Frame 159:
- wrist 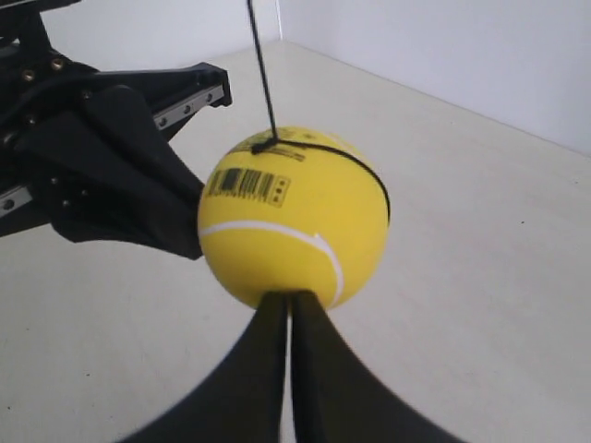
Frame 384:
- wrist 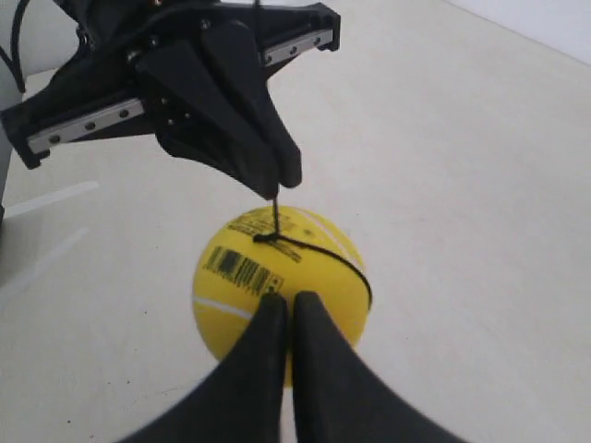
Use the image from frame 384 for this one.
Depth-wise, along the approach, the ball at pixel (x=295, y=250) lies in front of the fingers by 0.6 centimeters.
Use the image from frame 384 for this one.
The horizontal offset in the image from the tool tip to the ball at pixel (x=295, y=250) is 0.1 centimeters right.
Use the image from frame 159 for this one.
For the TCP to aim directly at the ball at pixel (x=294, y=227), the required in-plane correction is 0.1 centimeters right and 2.8 centimeters up.
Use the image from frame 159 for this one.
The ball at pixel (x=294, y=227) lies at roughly 11.1 centimeters from the camera.
